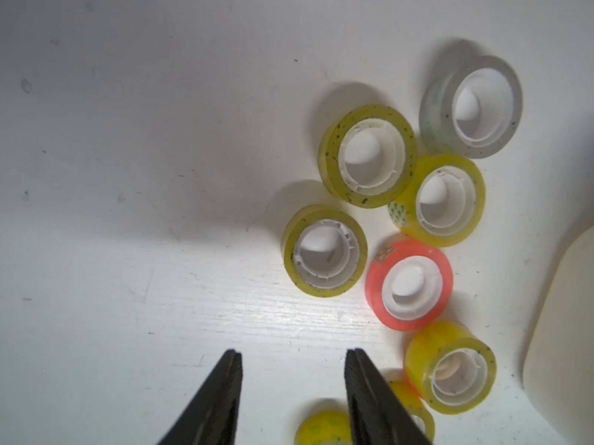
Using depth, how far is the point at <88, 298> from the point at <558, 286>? roughly 29.0 centimetres
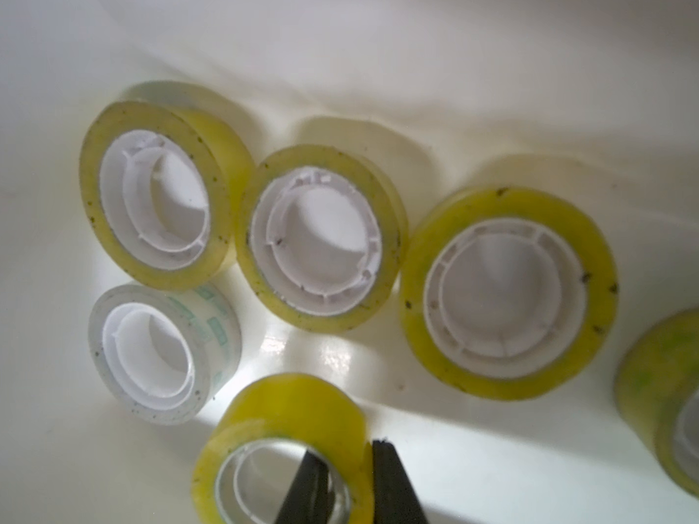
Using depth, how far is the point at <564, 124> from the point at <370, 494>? roughly 9.6 centimetres
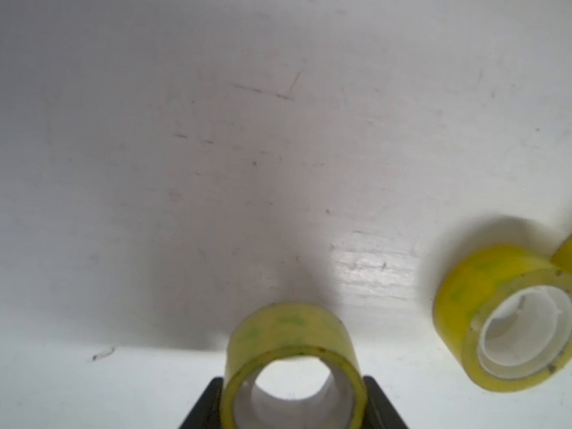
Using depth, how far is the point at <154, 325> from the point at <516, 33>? roughly 13.9 centimetres
